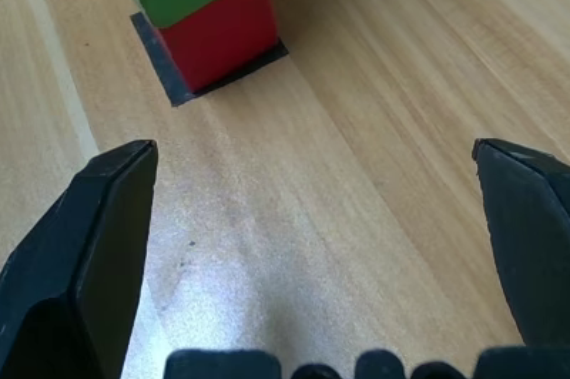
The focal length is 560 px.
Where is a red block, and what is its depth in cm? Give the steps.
Location: (228, 32)
Endpoints: (174, 61), (271, 9)
Span in pixels = √((271 − 174)² + (61 − 9)²) = 110 px
True span ≈ 3.9 cm
Distance = focal length × true span ÷ span in pixels = 560 × 3.9 ÷ 110 = 19.9 cm
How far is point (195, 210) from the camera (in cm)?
18.8
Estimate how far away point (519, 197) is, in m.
0.10
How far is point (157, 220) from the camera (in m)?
0.19
